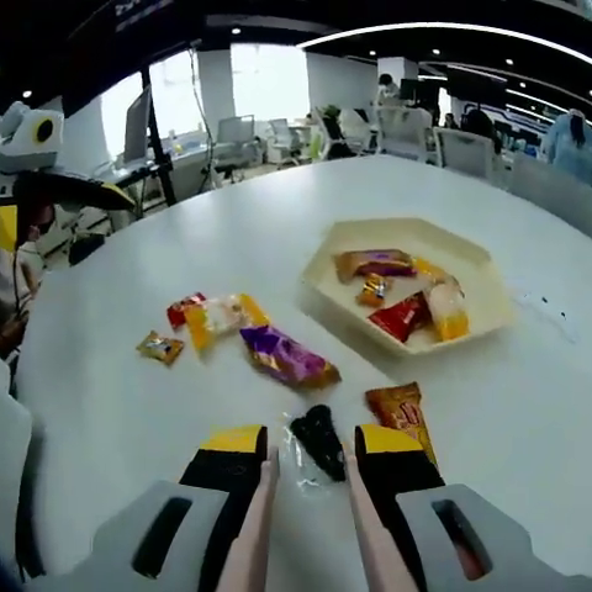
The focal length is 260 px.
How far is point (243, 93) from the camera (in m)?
3.509
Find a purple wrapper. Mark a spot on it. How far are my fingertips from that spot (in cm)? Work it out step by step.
Where the fingertips would meet: at (334, 411), depth: about 12.8 cm
Purple wrapper: at (276, 352), depth: about 17.5 cm
Ahead = object depth - fingertip depth = 17.5 - 12.8 = 4.7 cm
Right of the fingertips: about -3.6 cm
Down from the fingertips: about -2.3 cm
Distance = sqrt(ahead^2 + right^2 + down^2) = sqrt(4.7^2 + (-3.6)^2 + (-2.3)^2) = 6.4 cm
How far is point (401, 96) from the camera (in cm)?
273.2
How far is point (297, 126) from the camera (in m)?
3.593
